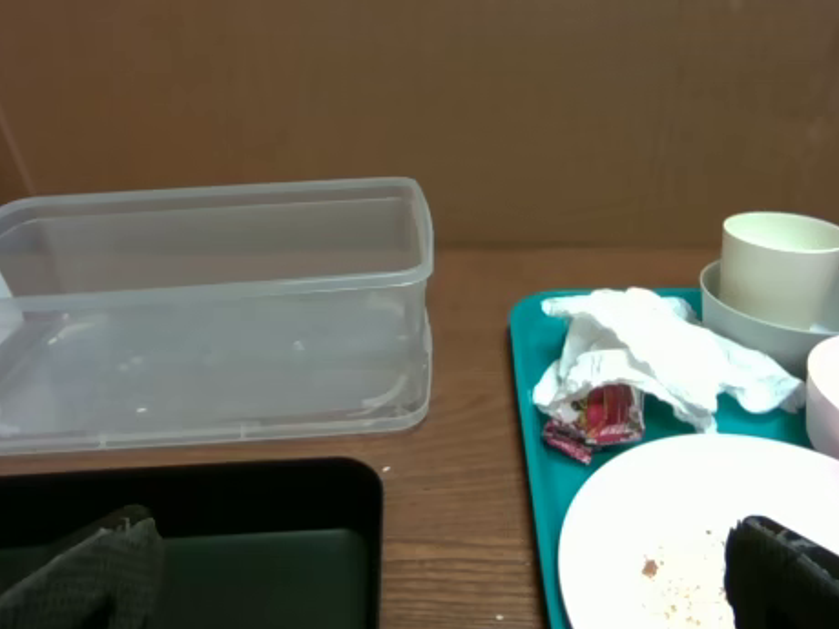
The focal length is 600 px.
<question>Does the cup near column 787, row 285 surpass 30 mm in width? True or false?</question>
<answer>True</answer>
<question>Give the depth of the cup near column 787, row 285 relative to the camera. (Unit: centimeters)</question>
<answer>Around 38.5 cm</answer>
